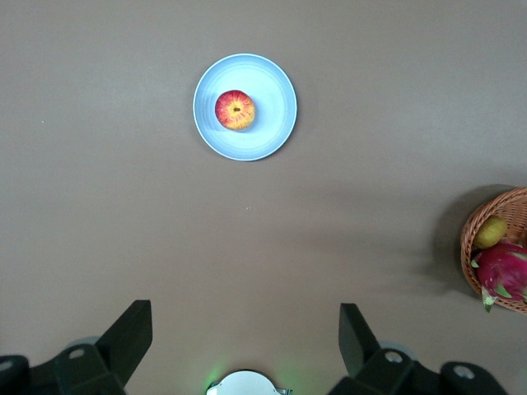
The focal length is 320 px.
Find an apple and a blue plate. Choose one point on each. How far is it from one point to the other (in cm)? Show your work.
Apple: at (235, 109), depth ≈ 57.3 cm
Blue plate: at (248, 73), depth ≈ 61.0 cm
Gap in the image plane ≈ 8.2 cm
Depth gap = 61.0 − 57.3 = 3.7 cm
Straight-line distance = √(gap in the image plane² + depth gap²) = √(8.2² + 3.7²) = 9.0 cm
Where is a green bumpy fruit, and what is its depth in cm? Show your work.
Pixel: (492, 230)
Opposite edges: (476, 247), (504, 219)
Size in pixels = √((504 − 476)² + (247 − 219)²) = 40 px
Real size ≈ 7.2 cm
Depth = focal length × real size ÷ size in pixels = 320 × 7.2 ÷ 40 = 57.6 cm
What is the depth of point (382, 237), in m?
0.679
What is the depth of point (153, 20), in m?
0.606
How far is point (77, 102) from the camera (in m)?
0.638
